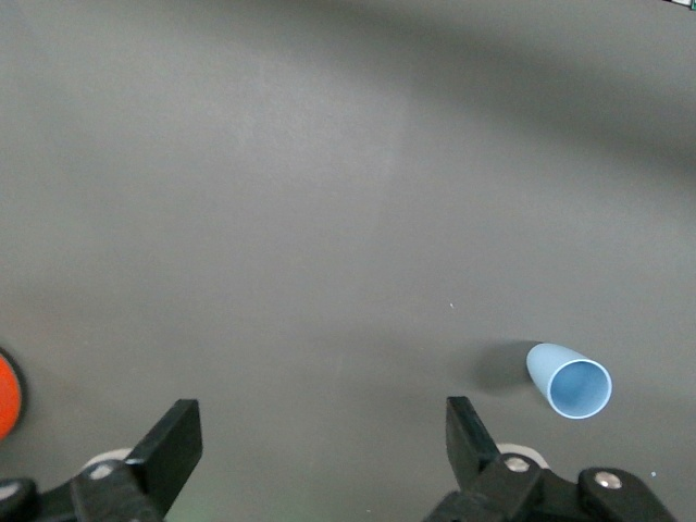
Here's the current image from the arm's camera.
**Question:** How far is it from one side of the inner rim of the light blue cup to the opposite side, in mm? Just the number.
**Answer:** 70

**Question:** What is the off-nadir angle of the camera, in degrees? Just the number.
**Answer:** 7

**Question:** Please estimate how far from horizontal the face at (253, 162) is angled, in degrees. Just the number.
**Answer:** 0

